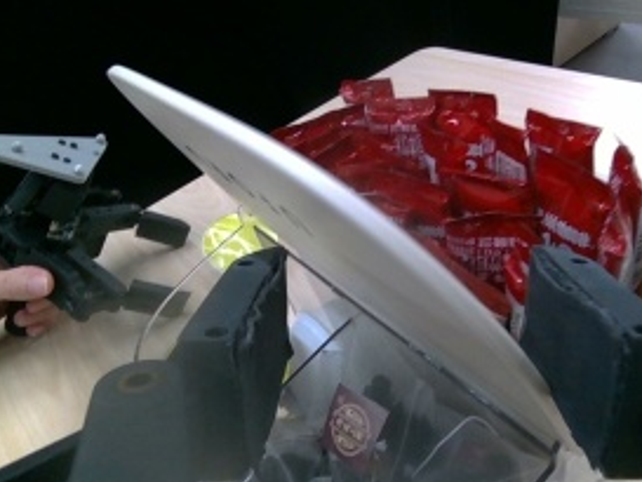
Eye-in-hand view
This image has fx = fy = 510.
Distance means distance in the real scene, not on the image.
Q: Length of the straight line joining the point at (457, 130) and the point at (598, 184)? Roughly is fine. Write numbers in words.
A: six centimetres
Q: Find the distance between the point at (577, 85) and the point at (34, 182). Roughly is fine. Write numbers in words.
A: forty-six centimetres
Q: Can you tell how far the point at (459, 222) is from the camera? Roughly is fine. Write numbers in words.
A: fourteen centimetres
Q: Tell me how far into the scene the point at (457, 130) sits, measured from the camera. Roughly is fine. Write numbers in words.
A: eighteen centimetres
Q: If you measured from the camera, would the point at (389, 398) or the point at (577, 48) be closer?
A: the point at (389, 398)
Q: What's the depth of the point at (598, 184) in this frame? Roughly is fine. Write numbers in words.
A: thirteen centimetres
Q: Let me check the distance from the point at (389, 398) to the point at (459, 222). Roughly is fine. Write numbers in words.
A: six centimetres
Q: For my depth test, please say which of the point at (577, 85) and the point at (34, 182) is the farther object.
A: the point at (577, 85)
